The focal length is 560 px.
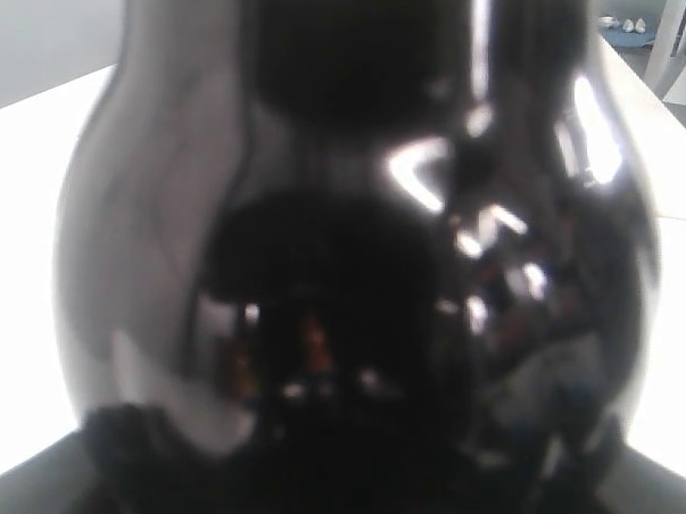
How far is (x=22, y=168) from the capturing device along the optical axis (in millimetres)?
414

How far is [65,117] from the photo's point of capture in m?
0.507

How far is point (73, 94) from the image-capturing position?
22.36 inches

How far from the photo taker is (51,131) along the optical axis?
0.479 metres

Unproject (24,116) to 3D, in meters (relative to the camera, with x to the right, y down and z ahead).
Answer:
(-0.291, -0.129, 0.508)

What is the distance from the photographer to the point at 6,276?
0.985 ft

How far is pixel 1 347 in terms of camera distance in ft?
0.837

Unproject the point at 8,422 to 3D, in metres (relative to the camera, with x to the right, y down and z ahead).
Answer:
(-0.131, 0.065, 0.221)

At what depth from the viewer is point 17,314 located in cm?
27.5

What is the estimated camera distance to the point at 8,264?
12.24 inches

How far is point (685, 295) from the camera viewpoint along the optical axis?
31.5 cm

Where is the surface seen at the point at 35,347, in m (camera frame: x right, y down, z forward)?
(-0.140, 0.041, 0.257)
